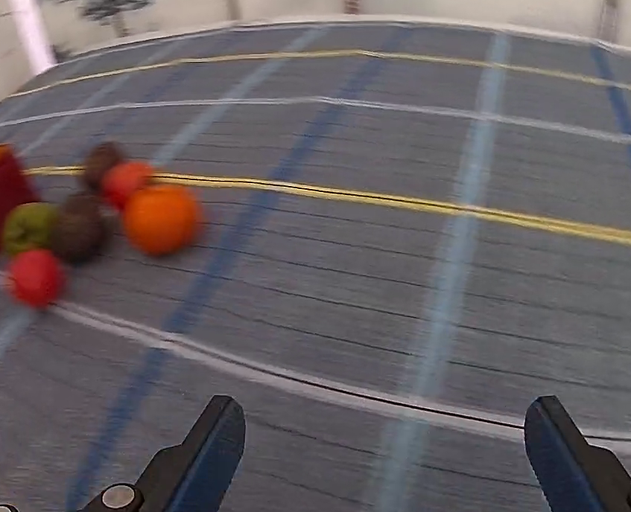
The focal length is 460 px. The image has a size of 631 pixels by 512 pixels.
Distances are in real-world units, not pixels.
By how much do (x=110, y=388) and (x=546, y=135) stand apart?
0.283 m

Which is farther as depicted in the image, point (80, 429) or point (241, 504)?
point (80, 429)

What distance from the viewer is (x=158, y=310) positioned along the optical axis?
199mm

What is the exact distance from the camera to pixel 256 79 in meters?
0.390

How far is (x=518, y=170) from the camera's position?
0.236 m

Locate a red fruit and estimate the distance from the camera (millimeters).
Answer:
(35, 277), 201 millimeters

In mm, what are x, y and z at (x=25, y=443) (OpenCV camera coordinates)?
(-127, 76, 155)

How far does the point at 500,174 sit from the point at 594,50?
29.6 cm

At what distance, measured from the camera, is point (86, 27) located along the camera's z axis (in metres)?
1.391

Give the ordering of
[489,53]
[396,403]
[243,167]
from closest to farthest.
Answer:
1. [396,403]
2. [243,167]
3. [489,53]

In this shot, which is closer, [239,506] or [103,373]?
[239,506]

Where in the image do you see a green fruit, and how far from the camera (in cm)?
[30, 227], 22.4 cm

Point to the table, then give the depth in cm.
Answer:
(536,298), 17.0 cm

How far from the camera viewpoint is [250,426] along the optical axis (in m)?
0.151

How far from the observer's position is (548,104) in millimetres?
293

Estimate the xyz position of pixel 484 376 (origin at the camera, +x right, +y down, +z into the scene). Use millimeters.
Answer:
(59, 42, 150)

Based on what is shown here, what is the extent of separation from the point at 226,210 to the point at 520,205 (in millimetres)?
153

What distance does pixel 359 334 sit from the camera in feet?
0.567

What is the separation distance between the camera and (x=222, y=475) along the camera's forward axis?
0.093 metres

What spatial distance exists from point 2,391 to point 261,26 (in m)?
0.515
